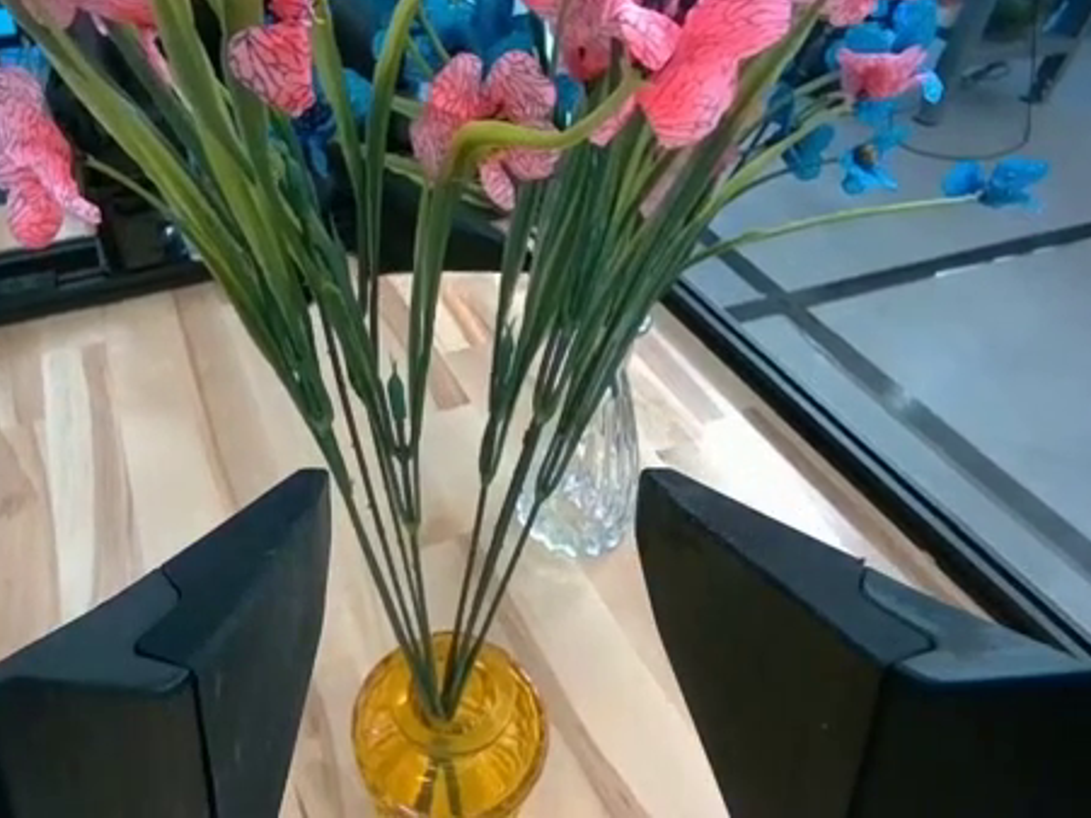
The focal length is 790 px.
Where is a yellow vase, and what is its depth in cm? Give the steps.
Pixel: (451, 768)
Edges: (354, 730), (545, 730)
Size in the image = 545 − 354 = 191 px
True size ≈ 7.1 cm
Depth = focal length × true size ÷ size in the image = 790 × 7.1 ÷ 191 = 29.4 cm
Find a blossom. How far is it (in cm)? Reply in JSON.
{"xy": [27, 153], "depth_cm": 14.0}
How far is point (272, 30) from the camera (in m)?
0.126
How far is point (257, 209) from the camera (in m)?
0.171
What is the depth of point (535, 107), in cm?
16.8
